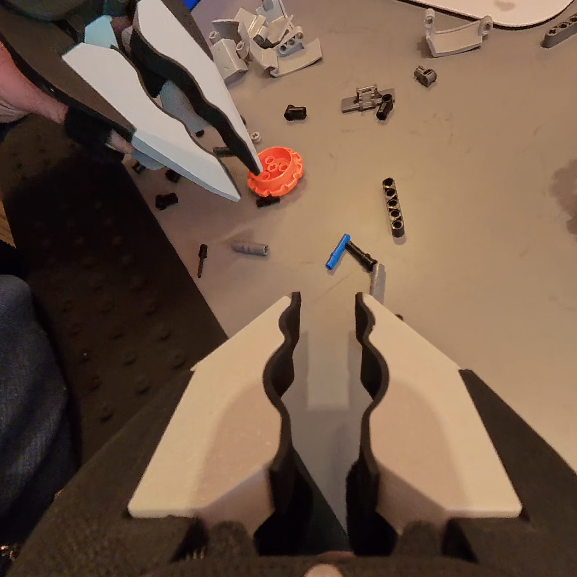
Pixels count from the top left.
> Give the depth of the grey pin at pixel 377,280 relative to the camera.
The depth is 8.0 inches.
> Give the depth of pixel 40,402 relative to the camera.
The depth is 7.9 inches.
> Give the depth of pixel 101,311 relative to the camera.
The depth is 9.6 inches.
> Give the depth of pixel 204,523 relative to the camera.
The depth is 2.4 inches.
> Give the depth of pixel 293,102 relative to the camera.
The depth is 12.2 inches.
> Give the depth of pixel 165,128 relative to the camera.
The depth is 8.8 inches.
